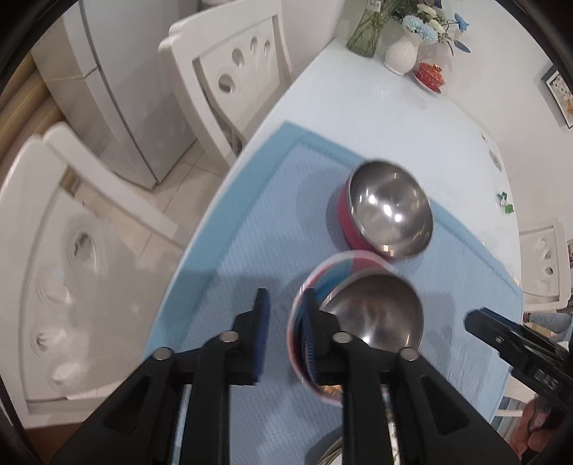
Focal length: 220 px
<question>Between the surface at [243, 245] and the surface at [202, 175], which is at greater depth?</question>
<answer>surface at [202, 175]</answer>
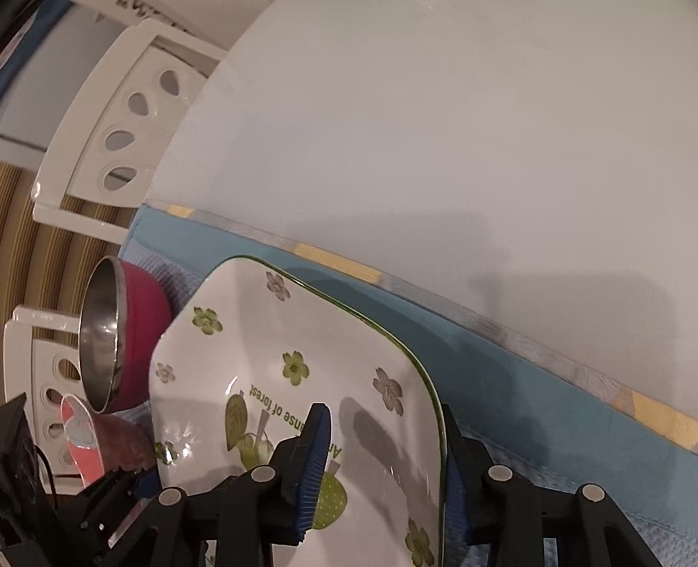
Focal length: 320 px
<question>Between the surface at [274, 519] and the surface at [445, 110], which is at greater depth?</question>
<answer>surface at [445, 110]</answer>
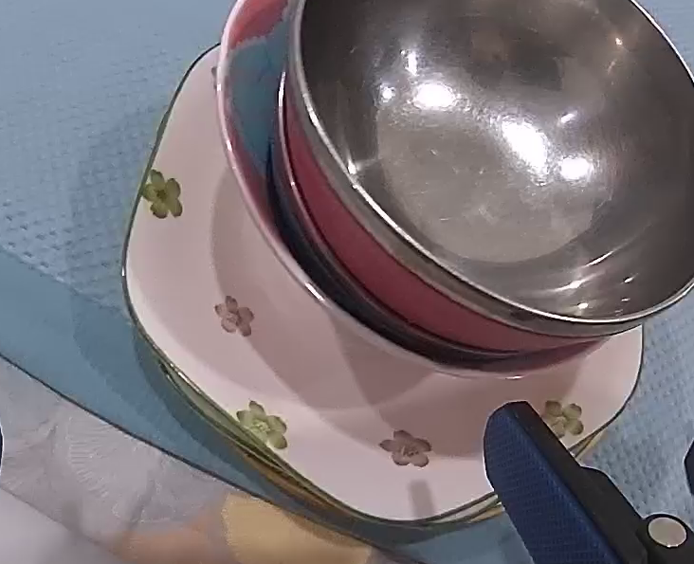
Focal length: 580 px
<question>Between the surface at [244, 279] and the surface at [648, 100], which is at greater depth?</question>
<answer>surface at [244, 279]</answer>
